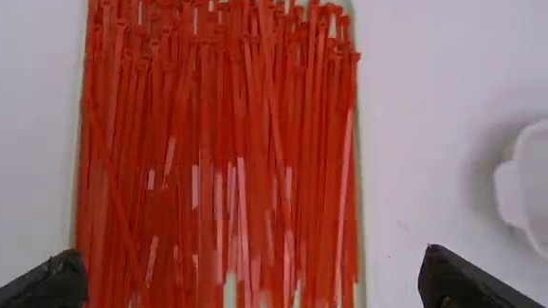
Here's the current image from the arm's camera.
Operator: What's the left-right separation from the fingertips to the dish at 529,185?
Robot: Measured left/right from the fingertips, the dish at 529,185 sits 11.8 in right.
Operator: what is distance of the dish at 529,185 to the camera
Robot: The dish at 529,185 sits 15.6 in from the camera.
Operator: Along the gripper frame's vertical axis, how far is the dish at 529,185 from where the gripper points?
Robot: The TCP, moving up or down in the gripper's own frame to center on the dish at 529,185, needs to go 6.1 in down.
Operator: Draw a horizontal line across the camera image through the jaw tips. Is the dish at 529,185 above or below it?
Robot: In the camera image, the dish at 529,185 is above the jaw tips.
